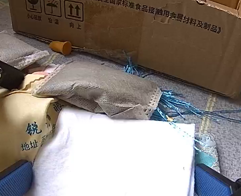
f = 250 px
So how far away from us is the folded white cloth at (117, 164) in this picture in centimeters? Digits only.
13.7
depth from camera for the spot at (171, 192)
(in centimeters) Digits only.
12.3
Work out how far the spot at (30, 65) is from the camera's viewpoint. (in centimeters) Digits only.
21.4
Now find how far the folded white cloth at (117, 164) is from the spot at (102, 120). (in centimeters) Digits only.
4.2
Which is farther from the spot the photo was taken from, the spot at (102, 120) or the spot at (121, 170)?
spot at (102, 120)
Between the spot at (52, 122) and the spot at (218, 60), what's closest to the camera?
spot at (52, 122)
